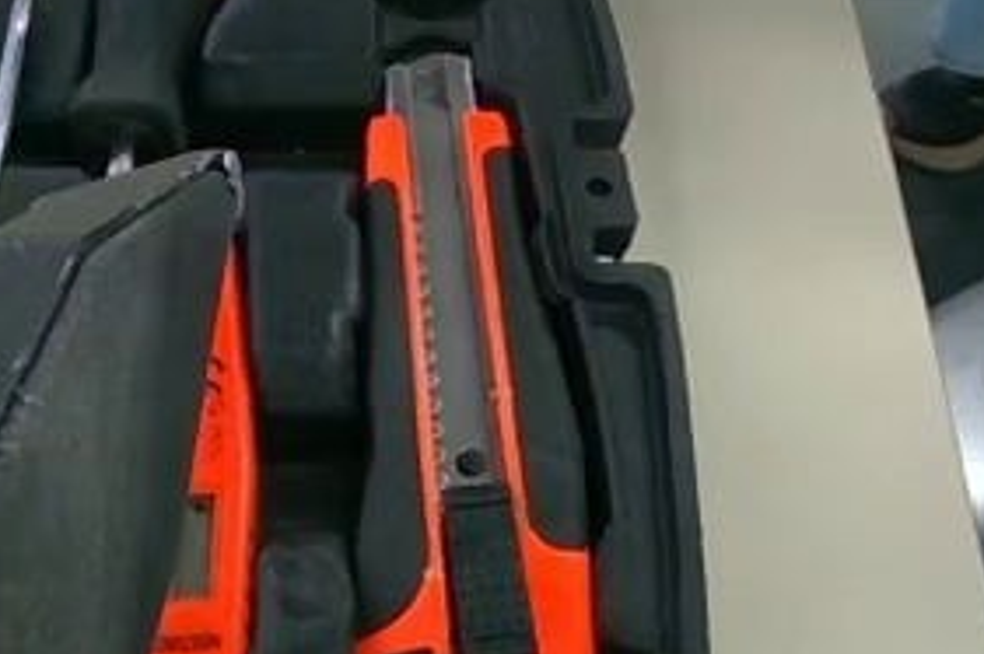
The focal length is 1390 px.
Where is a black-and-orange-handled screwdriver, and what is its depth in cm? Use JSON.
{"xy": [481, 648], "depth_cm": 20.1}
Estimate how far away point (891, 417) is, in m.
0.265
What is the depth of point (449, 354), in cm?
23.4
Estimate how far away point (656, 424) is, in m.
0.231
